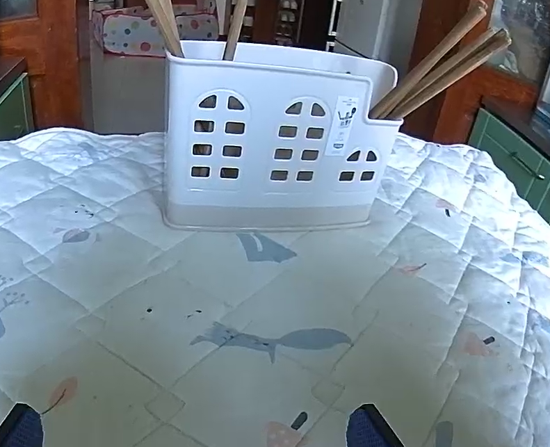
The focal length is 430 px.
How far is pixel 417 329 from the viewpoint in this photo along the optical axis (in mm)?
304

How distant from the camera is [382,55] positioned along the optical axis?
1.918m

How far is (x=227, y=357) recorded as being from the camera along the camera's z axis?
0.828 feet

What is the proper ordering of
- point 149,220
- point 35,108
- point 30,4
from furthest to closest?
point 35,108 > point 30,4 > point 149,220

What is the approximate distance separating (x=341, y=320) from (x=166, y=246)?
0.145 metres

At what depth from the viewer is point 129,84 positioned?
2.972 metres

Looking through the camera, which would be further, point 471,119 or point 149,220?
point 471,119

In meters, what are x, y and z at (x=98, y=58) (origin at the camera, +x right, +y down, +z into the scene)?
(-1.512, -1.557, 3.470)

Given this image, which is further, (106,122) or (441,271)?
(106,122)

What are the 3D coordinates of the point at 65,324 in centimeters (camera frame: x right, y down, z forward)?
(-13.4, 6.3, 24.7)

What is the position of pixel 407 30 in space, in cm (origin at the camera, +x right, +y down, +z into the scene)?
(66.2, -92.9, 184.6)

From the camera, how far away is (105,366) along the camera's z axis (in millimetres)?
229

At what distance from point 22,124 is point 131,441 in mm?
912

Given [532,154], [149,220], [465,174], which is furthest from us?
[532,154]

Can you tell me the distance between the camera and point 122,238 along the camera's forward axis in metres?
0.327

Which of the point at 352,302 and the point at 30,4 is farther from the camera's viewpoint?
the point at 30,4

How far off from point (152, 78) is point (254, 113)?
125.02 inches

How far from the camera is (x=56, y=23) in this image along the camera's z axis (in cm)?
87.8

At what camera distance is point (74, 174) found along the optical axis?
39.3cm

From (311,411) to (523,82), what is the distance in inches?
60.36

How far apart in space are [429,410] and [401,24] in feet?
6.477

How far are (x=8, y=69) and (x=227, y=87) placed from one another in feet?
2.559

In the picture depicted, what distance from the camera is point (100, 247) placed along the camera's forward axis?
313 mm
